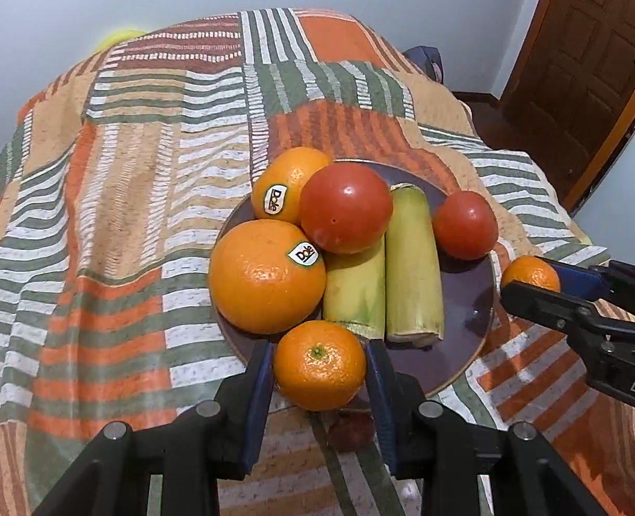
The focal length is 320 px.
**How far is the spot at pixel [231, 53] away from the spot at pixel [362, 444]? Give it in centimeters.**
47.8 centimeters

**please estimate depth for the spot at pixel [132, 29]
Give it in centimeters.**
75.1 centimeters

**Okay, the spot at pixel [201, 356] versus the spot at pixel [362, 444]: which one's closer to the camera?**
the spot at pixel [362, 444]

**is the spot at pixel [146, 386] nearer to camera compared to the spot at pixel [542, 41]
Return a boolean.**
true

**the spot at pixel [231, 53] further from lens than the spot at pixel [61, 235]
Return a boolean.**
true

**How far are the spot at pixel [201, 356] and the spot at pixel [146, 386] from each other? Give it in centimeters.**
4.1 centimeters

